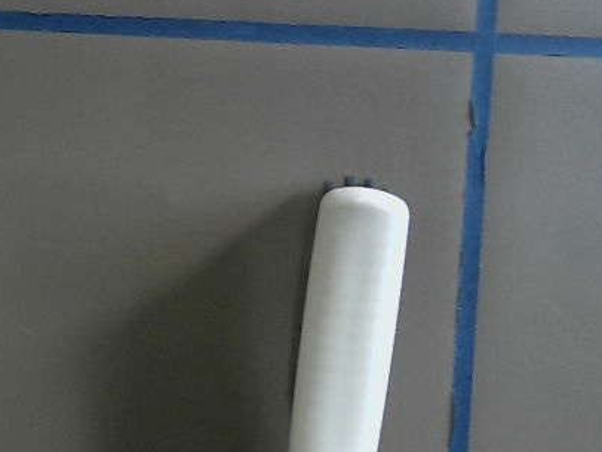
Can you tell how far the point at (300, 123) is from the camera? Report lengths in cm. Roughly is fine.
35

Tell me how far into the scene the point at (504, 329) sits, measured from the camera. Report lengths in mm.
354

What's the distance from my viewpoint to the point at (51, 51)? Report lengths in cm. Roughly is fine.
35

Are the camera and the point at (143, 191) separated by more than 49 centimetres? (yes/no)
No.

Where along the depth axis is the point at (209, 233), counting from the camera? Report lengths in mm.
352

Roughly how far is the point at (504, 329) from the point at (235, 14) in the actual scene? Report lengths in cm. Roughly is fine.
21

